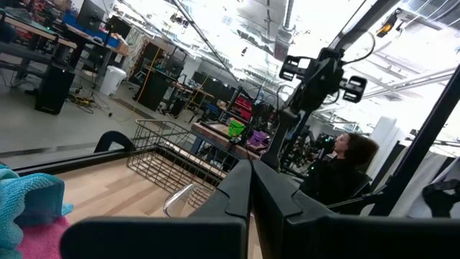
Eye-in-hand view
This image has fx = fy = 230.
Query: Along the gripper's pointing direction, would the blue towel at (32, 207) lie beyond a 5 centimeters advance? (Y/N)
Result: Y
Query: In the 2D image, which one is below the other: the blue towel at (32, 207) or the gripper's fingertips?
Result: The blue towel at (32, 207) appears below the gripper's fingertips in the 2D image.
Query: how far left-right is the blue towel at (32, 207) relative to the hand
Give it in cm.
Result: 23.5 centimeters left, more or less.
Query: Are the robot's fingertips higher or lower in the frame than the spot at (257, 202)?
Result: The robot's fingertips are higher in the frame.
